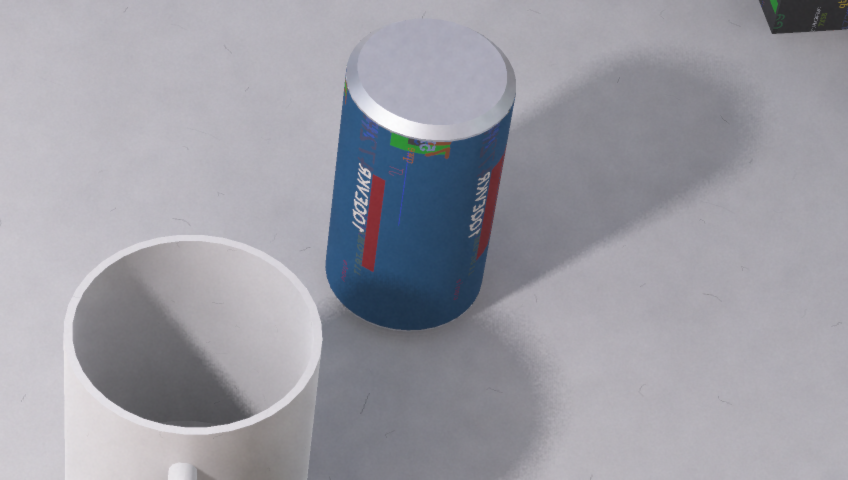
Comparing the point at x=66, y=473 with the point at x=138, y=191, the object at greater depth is the point at x=138, y=191.
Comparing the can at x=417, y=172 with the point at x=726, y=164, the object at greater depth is the point at x=726, y=164.
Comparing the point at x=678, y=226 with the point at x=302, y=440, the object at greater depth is the point at x=678, y=226.
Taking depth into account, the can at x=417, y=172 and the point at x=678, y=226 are 17 centimeters apart.
